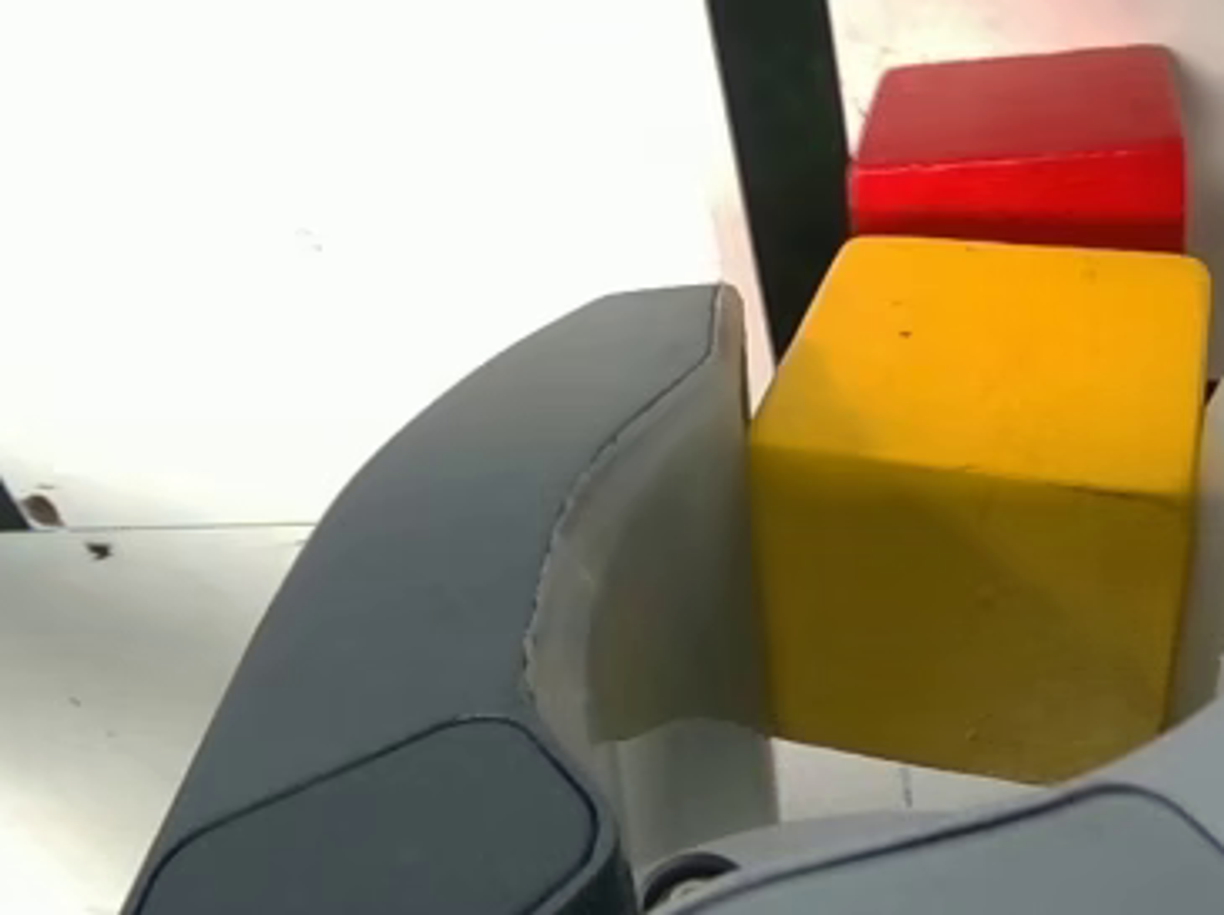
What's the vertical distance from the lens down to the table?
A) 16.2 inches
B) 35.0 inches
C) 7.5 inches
C

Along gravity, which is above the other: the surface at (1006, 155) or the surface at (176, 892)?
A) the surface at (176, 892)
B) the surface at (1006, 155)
A

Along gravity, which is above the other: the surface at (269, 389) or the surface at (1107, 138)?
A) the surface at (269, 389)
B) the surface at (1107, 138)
B

